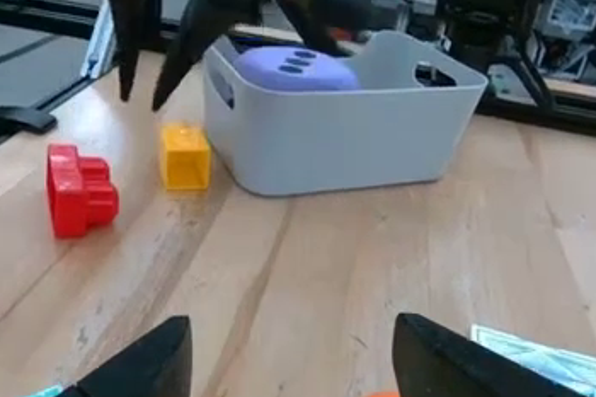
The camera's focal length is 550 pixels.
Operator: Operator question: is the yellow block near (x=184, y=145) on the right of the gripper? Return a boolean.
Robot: False
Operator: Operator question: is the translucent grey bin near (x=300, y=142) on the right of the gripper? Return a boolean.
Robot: True
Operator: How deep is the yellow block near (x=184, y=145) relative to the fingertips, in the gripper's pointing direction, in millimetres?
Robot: Around 288 millimetres to go.
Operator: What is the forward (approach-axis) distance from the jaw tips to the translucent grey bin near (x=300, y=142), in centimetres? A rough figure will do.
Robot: 28 centimetres forward.
